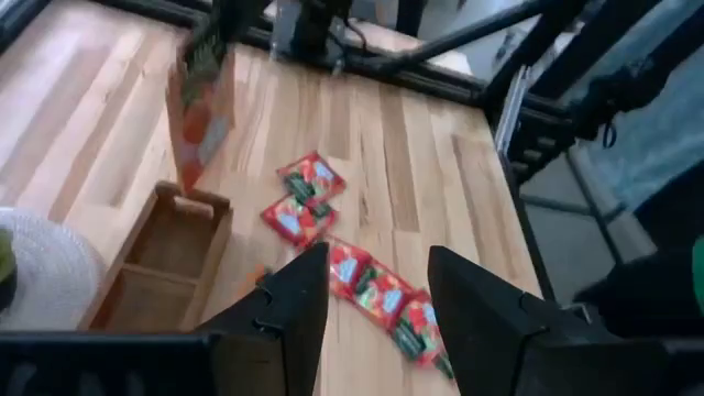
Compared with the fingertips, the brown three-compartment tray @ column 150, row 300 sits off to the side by 0.201 m to the left.
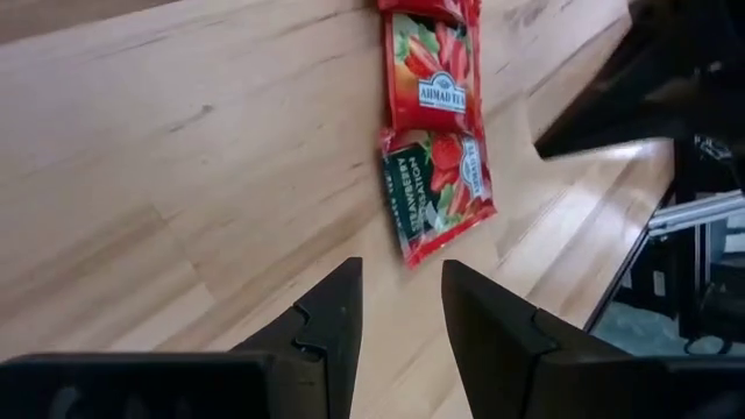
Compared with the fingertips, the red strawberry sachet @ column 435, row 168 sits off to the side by 0.019 m to the right.
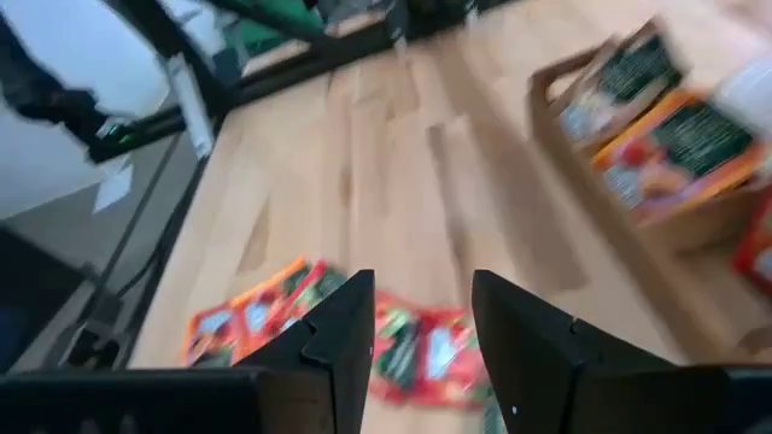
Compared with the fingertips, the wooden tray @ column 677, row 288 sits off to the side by 0.131 m to the right.
